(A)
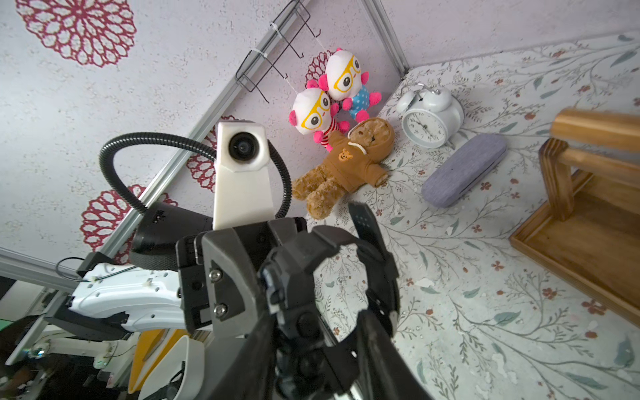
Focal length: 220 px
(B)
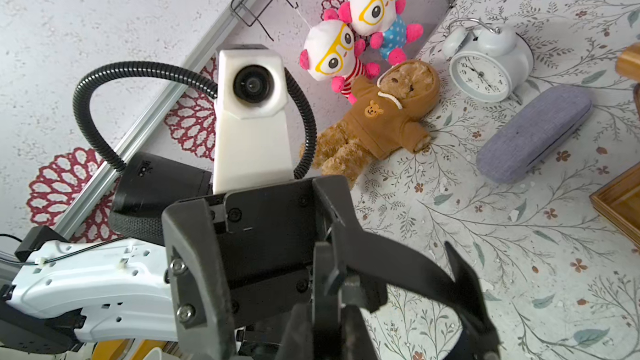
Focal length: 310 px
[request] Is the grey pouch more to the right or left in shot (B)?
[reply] right
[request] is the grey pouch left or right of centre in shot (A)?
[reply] right
